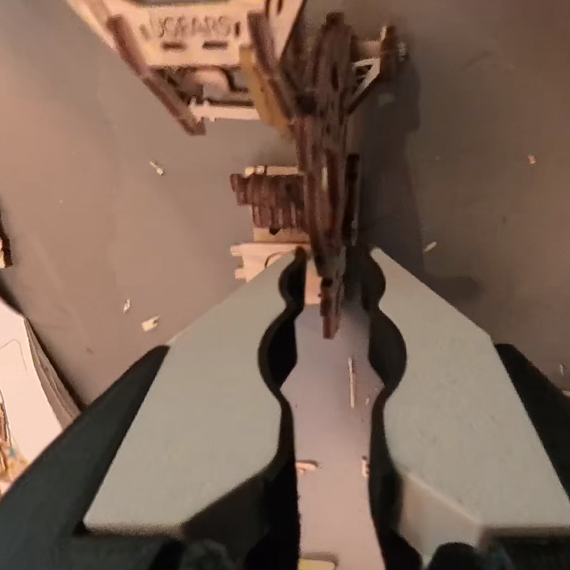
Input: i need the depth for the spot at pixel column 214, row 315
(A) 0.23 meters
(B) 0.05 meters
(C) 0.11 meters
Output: (C)
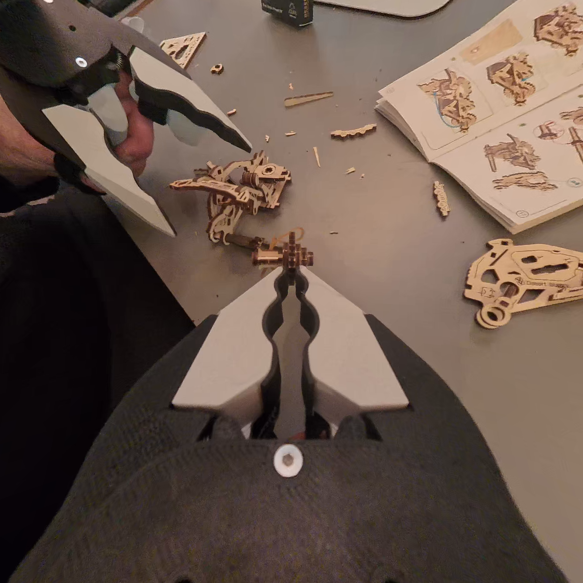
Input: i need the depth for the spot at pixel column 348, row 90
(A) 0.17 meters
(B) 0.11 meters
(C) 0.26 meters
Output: (C)
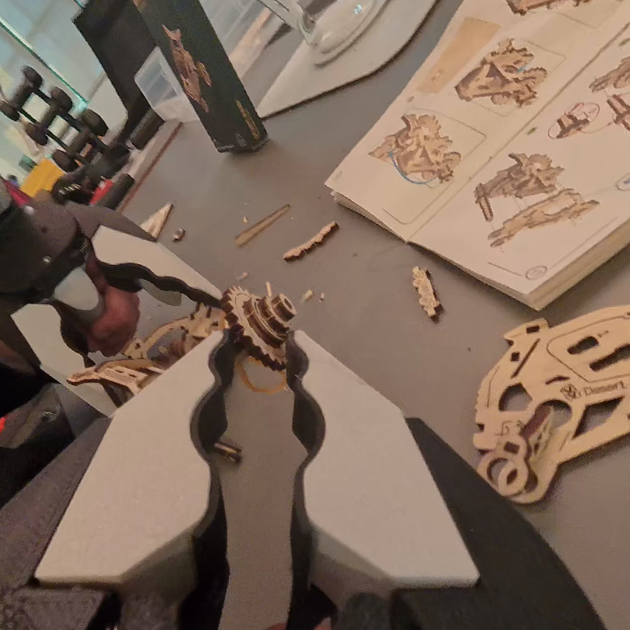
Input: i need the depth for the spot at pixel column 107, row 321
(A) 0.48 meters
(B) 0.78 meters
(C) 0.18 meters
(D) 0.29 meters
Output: (D)
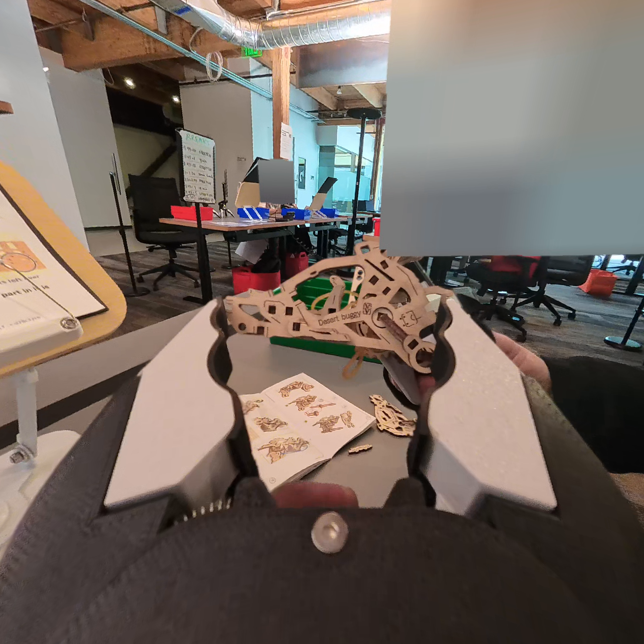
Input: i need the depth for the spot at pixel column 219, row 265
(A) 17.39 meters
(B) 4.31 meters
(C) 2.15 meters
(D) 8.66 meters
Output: (B)
